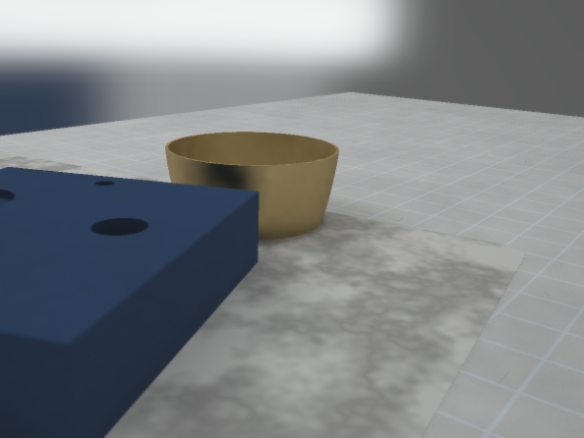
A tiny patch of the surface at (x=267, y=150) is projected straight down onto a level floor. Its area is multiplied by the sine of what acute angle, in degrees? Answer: 9
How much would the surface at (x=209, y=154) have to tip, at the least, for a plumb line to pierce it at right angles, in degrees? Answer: 81
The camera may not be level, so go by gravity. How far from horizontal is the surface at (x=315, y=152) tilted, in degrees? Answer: 82
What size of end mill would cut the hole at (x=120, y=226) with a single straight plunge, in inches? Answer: 0.8
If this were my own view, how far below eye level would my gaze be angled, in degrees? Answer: 18
